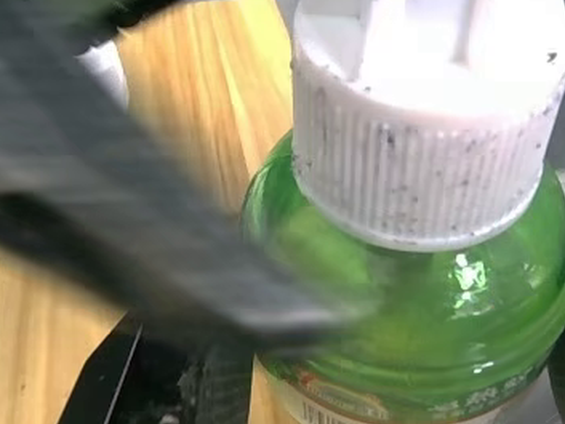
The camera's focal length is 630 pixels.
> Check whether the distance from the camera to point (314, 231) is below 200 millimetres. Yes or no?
Yes
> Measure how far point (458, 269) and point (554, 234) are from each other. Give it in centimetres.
1.4 centimetres
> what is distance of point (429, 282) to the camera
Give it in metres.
0.062 metres
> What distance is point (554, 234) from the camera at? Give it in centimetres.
6.7 centimetres
